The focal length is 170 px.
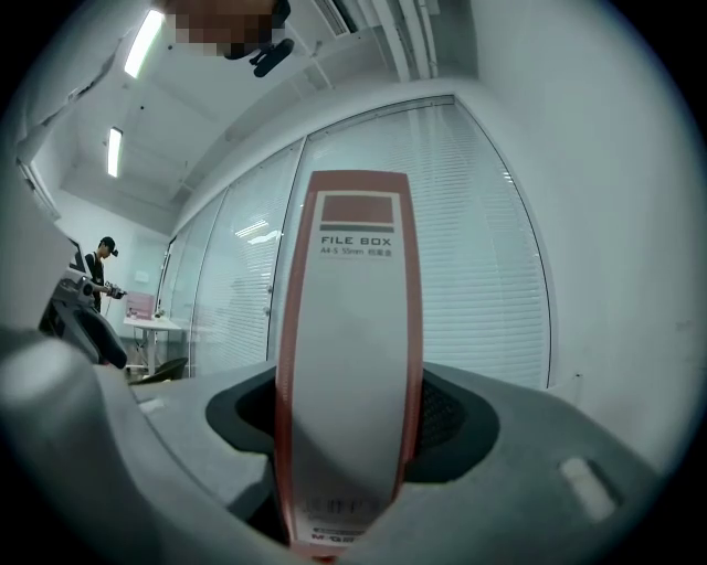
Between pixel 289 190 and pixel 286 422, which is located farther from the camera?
pixel 289 190

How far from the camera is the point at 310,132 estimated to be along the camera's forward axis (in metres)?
1.019

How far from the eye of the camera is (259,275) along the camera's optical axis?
83.6cm

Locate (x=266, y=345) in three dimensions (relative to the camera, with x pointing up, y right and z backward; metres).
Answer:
(-0.321, -0.404, -0.717)

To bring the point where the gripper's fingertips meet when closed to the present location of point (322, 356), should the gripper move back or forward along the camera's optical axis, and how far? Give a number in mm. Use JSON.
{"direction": "back", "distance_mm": 31}

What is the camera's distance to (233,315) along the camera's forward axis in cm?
85.2

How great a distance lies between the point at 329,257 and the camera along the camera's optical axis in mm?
91

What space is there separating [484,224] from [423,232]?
228mm

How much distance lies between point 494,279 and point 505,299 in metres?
0.073

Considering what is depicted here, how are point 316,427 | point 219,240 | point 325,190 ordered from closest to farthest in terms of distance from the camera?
point 316,427, point 325,190, point 219,240

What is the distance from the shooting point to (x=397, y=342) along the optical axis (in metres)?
0.079

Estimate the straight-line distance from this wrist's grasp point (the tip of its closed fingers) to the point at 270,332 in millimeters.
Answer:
753

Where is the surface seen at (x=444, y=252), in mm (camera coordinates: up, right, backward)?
(93, 323, -532)

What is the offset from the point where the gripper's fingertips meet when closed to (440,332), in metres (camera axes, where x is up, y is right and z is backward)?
(-0.118, 0.288, -0.372)

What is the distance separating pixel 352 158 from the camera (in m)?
0.798

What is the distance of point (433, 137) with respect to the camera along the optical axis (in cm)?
64.4

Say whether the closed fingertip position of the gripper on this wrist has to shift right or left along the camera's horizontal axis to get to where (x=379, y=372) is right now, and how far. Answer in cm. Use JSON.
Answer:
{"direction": "right", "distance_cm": 2.1}

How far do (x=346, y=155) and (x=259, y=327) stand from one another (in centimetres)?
104.7

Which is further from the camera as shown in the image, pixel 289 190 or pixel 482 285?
pixel 289 190

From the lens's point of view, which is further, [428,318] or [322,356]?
[428,318]

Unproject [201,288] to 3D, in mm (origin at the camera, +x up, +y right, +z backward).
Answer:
(-77, -1191, -1065)

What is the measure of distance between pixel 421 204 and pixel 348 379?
2.253ft

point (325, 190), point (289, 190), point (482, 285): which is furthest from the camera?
point (289, 190)

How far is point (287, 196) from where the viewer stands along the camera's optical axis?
35.52 inches

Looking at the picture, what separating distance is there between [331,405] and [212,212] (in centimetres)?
197.1

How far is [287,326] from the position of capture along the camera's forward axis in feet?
0.260

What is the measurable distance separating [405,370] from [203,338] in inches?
57.00
